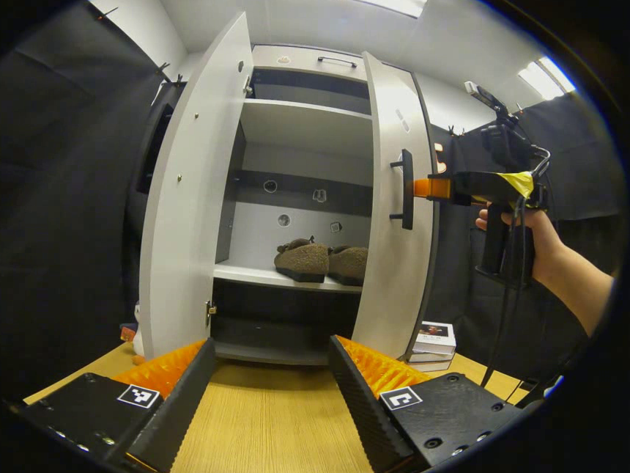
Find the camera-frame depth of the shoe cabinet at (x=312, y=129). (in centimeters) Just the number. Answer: 59.7
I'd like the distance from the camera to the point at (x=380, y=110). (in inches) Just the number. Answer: 13.2
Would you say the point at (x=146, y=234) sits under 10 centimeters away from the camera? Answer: nope
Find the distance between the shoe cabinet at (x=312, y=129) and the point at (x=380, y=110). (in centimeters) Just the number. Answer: 30.5
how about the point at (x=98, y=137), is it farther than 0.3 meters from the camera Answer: yep
